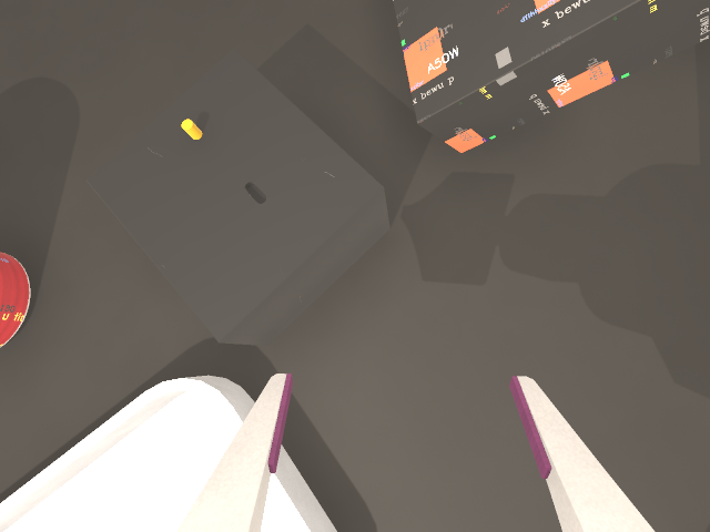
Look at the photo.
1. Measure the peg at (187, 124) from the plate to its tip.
Roughly 0.9 cm.
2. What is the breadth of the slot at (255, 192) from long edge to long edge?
Roughly 0.5 cm.
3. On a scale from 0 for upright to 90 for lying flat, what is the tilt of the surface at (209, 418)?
Roughly 90 deg.
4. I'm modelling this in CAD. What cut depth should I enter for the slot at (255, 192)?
Roughly 0.3 cm.
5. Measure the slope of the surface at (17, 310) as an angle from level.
Roughly 90 deg.
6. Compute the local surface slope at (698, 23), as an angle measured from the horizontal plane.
Roughly 90 deg.
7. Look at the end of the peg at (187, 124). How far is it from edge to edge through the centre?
Roughly 0.5 cm.
